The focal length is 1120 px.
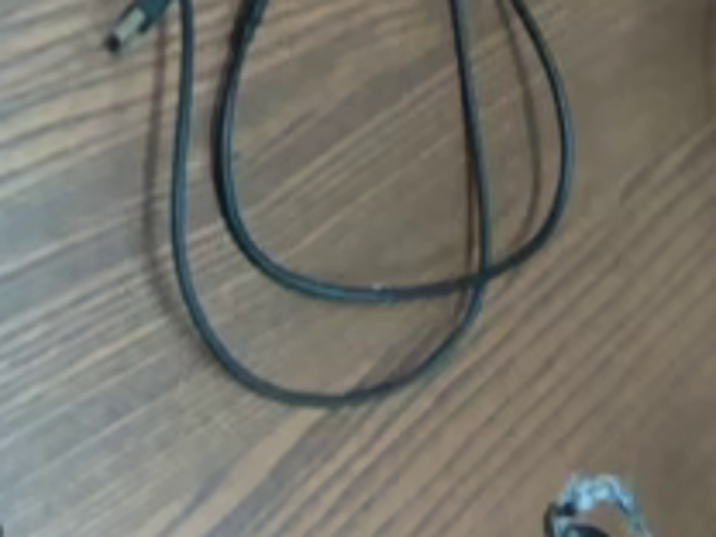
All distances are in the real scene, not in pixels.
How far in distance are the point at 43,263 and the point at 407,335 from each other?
142 millimetres

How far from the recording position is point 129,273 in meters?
0.36

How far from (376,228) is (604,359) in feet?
0.41

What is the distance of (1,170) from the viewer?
0.34 meters

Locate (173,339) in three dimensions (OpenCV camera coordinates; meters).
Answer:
(-0.061, 0.023, 0.372)

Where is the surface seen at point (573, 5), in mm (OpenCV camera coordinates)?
(93, -116, 488)

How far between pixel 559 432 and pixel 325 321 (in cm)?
11.8

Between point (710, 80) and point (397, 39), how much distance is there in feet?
0.59

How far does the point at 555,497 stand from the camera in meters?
0.46

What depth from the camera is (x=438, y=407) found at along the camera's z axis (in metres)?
0.43

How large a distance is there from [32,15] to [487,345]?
212 mm

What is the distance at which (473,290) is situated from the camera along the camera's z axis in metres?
0.44

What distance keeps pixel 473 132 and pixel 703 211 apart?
13.7cm

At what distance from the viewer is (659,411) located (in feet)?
1.62

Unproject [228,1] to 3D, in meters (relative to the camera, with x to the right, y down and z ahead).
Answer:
(-0.046, -0.096, 0.392)

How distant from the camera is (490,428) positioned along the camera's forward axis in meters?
0.44

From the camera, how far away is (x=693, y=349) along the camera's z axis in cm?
50.9

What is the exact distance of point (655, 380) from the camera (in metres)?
0.49
